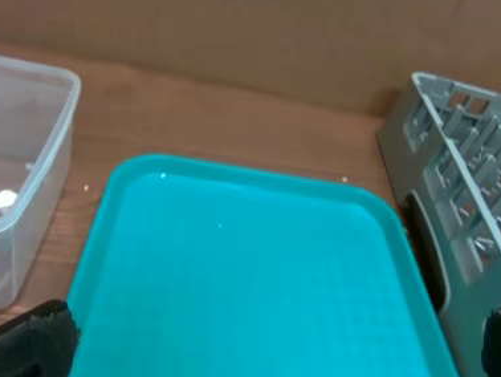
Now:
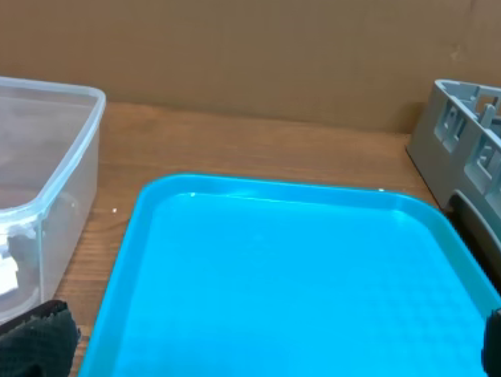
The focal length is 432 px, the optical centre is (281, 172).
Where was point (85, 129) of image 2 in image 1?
[61, 120]
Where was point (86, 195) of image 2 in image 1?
[59, 179]
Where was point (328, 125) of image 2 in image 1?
[304, 102]
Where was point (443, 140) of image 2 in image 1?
[410, 137]
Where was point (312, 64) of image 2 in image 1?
[294, 41]
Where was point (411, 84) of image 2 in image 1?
[390, 70]
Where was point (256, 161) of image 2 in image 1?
[229, 139]
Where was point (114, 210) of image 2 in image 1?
[86, 188]
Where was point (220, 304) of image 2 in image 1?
[179, 293]
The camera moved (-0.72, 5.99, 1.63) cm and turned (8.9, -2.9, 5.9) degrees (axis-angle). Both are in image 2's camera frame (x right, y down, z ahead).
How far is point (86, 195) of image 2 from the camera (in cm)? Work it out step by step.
Same point in image 1: (59, 179)
Lens distortion: small
Without the rotation = (59, 179) rotated by (-8.9, 2.9, -5.9) degrees = (87, 267)
Disparity in y = 267 - 195 = 72 px
Pixels from centre = 267 - 172 = 95 px
Depth = (focal length * move down - pixels from centre * move ahead) / disparity = (432 * 5.99 - 95 * 1.63) / 72 = (2587.68 - 154.85) / 72 = 2432.83 / 72 = 33.8 cm
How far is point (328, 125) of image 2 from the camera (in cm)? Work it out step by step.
Same point in image 1: (304, 102)
Lens distortion: small
Without the rotation = (304, 102) rotated by (-8.9, 2.9, -5.9) degrees = (322, 166)
Disparity in y = 166 - 125 = 41 px
Pixels from centre = 166 - 172 = -6 px
Depth = (focal length * move down - pixels from centre * move ahead) / disparity = (432 * 5.99 - (-6) * 1.63) / 41 = (2587.68 - (-9.78)) / 41 = 2597.46 / 41 = 63.4 cm
